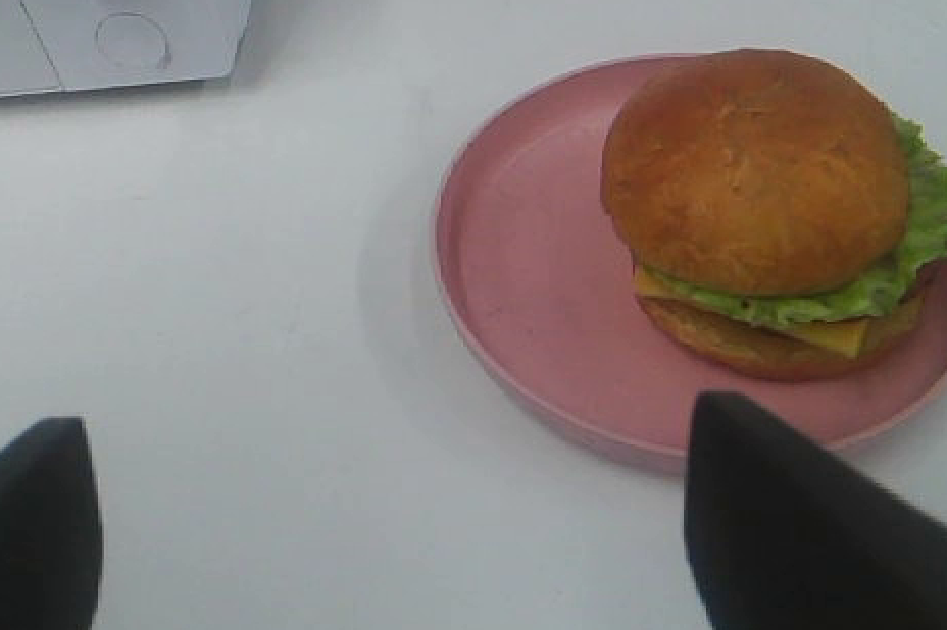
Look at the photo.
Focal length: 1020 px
What lateral correction lines the TCP up with the burger near [768, 196] (millimetres)? Positive means left.
-133
Is the round pink plate near [533, 292] still farther away than 600 mm along the line the tool tip is pointing?
No.
Along the tool's pointing axis, how far past the tip is the burger near [768, 196] (millimetres)?
208
Does the round pink plate near [533, 292] sit on the left-hand side of the gripper in this picture?
No.
